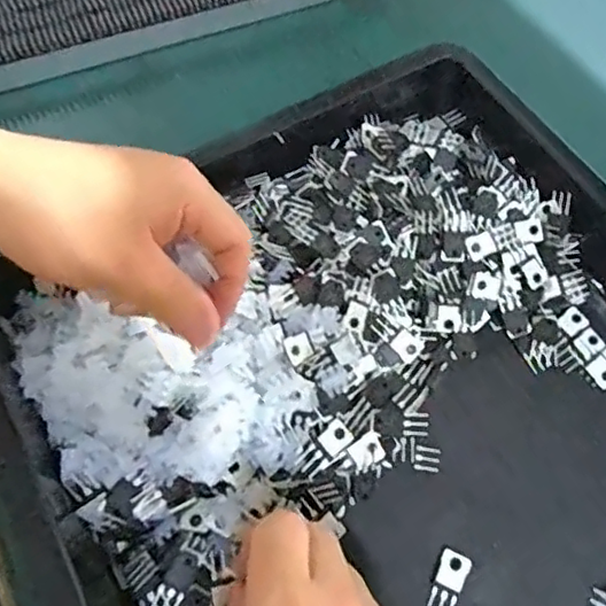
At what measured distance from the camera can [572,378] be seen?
0.403 meters

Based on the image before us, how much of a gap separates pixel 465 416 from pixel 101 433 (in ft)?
0.678

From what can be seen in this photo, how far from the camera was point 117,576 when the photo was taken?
0.368m

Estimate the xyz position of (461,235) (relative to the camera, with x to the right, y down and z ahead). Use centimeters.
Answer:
(10.5, -4.4, 41.2)

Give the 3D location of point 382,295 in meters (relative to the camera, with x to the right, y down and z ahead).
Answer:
(0.052, -0.006, 0.407)

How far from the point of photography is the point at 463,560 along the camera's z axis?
1.193ft

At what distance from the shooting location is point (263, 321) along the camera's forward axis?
39.1 cm

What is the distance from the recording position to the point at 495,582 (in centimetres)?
36.1

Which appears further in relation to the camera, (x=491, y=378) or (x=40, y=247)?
(x=491, y=378)

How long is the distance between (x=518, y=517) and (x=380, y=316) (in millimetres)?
140

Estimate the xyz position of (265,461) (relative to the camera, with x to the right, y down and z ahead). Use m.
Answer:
(-0.017, 0.083, 0.366)

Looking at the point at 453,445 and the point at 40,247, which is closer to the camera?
the point at 40,247

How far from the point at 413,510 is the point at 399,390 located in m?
0.067

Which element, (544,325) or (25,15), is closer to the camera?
(544,325)

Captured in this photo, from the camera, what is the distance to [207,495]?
1.232ft

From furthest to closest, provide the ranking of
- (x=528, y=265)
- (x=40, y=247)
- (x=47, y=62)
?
(x=47, y=62)
(x=528, y=265)
(x=40, y=247)

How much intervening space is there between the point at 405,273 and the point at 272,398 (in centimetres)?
11.3

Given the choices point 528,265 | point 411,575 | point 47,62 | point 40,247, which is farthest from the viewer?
point 47,62

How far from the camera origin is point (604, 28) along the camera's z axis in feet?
2.053

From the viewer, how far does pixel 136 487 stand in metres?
0.368

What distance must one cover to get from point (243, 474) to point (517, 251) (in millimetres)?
216

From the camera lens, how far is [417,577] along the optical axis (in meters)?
0.365

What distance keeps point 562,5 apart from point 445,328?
0.437 metres
